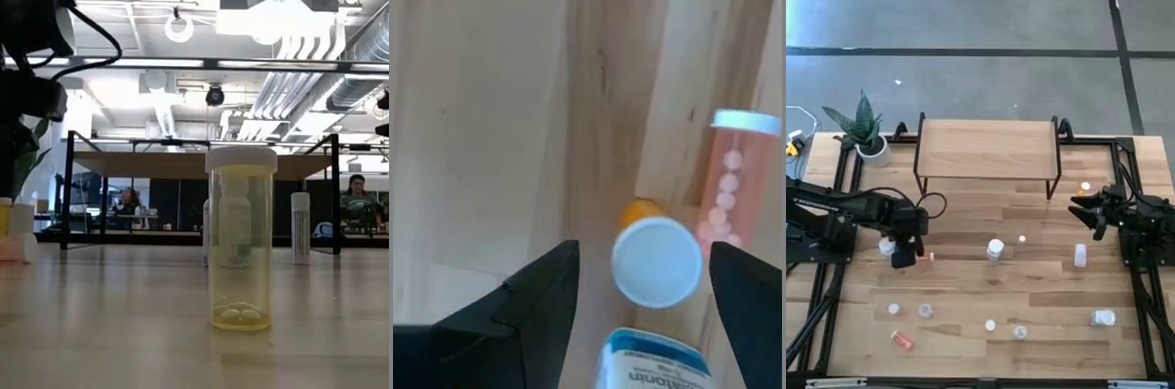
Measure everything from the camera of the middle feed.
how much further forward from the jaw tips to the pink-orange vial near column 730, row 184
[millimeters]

54 millimeters.

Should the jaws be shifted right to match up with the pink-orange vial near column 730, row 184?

Yes.

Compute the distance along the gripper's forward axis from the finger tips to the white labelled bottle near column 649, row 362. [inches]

0.7 inches from the fingertips.

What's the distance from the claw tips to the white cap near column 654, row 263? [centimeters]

The gap is 0.3 centimeters.

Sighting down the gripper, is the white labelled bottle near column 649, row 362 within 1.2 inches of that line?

No.

